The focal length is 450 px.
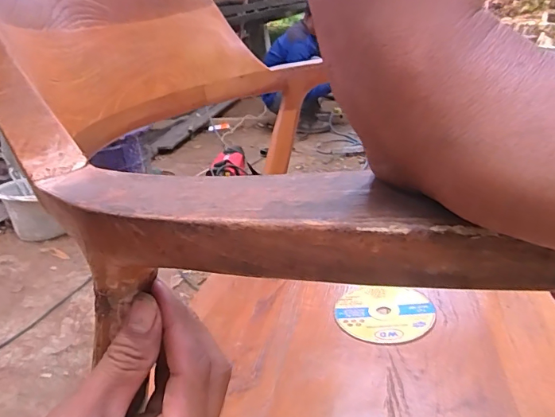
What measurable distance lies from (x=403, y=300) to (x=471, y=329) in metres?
0.07

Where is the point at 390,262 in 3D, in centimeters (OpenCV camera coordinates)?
(3.4, 1.6, 13.6)

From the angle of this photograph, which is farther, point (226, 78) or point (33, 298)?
point (33, 298)

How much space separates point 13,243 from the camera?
1.76 m

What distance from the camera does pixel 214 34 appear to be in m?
0.56

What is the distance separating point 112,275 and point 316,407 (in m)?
0.23

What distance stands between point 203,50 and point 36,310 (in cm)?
113.1

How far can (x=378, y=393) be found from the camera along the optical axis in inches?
14.63

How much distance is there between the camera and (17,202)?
1688mm

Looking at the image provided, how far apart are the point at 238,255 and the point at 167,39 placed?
0.44 metres

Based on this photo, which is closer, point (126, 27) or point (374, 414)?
point (374, 414)

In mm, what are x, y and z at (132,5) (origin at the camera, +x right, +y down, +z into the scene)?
(-158, -220, 485)

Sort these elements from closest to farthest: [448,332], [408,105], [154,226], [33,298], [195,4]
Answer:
[408,105] → [154,226] → [448,332] → [195,4] → [33,298]

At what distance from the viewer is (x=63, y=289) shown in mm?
1420

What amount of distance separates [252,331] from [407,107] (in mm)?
387

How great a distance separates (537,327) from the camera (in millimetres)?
429

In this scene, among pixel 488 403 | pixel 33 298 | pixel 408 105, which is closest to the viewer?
pixel 408 105

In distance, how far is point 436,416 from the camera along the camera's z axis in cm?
34.1

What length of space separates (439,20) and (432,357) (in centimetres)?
35.9

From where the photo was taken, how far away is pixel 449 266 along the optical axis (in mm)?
130

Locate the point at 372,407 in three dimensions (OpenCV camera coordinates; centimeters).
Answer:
(7.6, 15.9, 35.8)

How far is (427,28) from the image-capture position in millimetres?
115

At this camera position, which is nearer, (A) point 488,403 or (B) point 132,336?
(B) point 132,336
